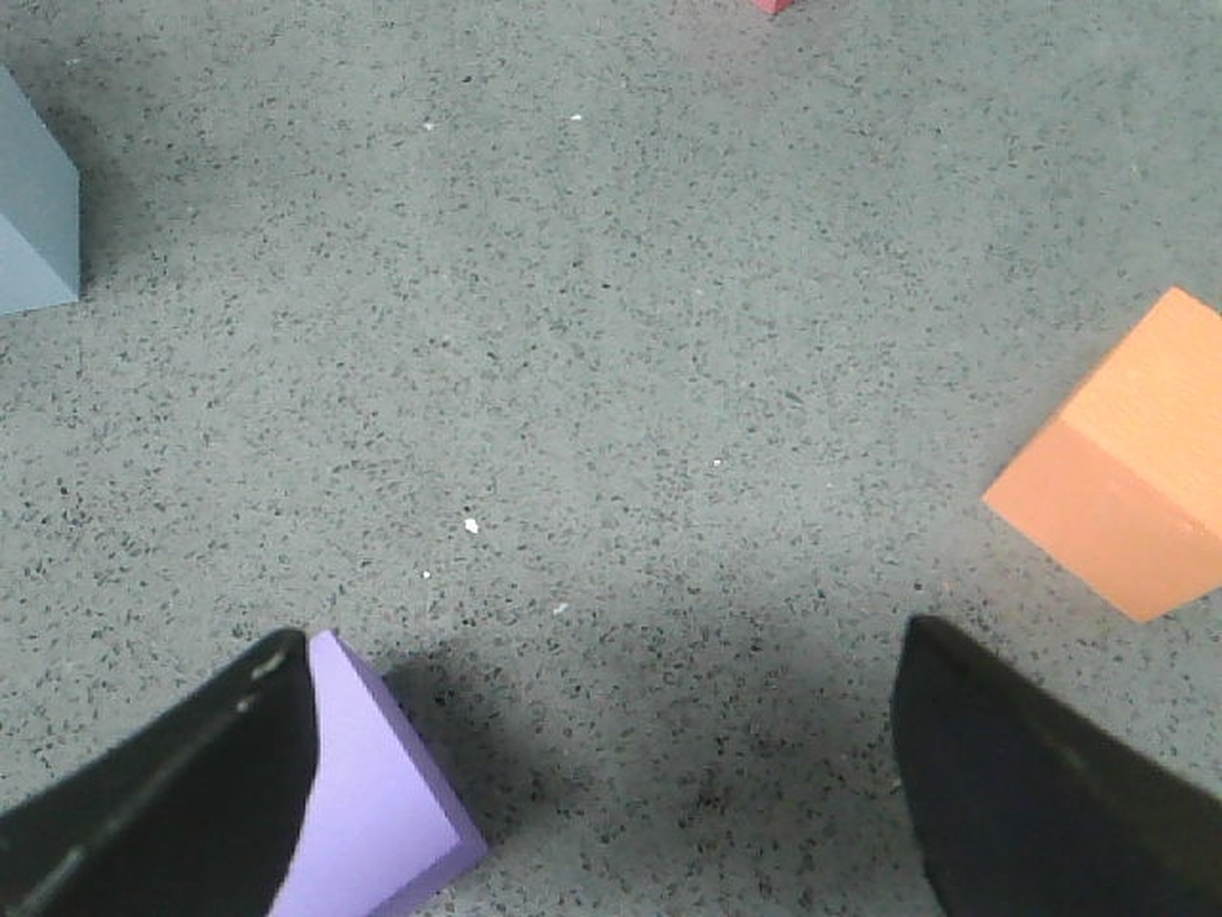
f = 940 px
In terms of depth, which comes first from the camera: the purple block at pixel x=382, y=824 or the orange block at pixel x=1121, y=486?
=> Closer: the purple block
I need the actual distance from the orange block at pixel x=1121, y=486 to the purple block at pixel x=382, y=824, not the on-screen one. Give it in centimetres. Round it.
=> 21 cm or so.
